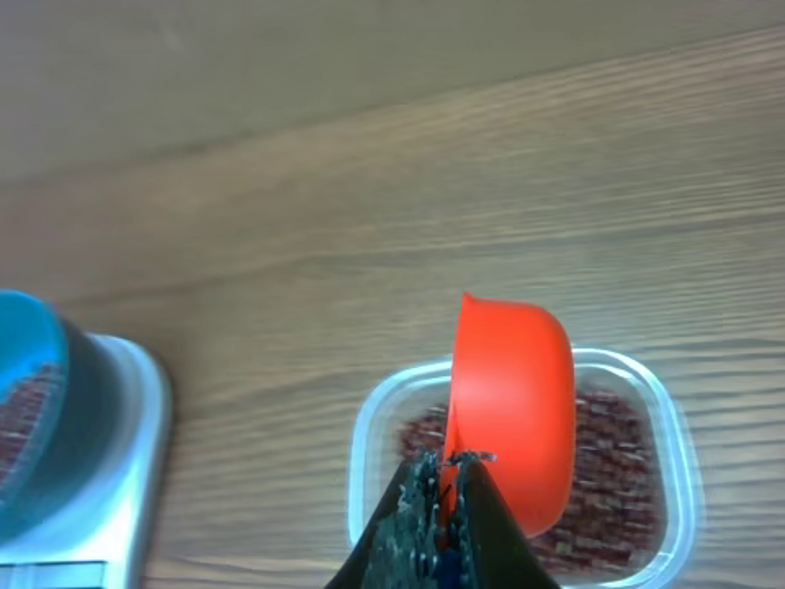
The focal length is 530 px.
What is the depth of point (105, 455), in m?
0.34
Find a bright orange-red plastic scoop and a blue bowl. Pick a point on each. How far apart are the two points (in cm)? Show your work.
Bright orange-red plastic scoop: pixel (511, 418), depth ≈ 12.3 cm
Blue bowl: pixel (5, 336), depth ≈ 37.7 cm
Offset across the image ≈ 33.6 cm
Depth offset = 37.7 - 12.3 = 25.4 cm
Distance = √(offset across the image² + depth offset²) = √(33.6² + 25.4²) = 42.1 cm
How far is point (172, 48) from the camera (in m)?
0.43
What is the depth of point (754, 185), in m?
0.35
